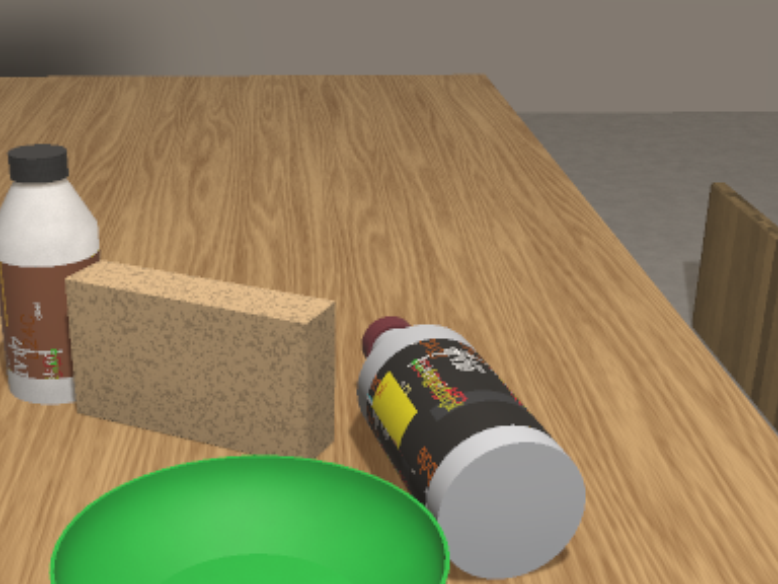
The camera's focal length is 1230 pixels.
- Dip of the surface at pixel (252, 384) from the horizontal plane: 90 deg
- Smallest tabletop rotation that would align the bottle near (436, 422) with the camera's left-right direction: 74 deg
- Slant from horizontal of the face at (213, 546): 31 deg
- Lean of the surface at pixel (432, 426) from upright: 45 deg
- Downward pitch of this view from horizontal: 21 deg
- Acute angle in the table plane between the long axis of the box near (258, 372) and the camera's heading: 68 deg
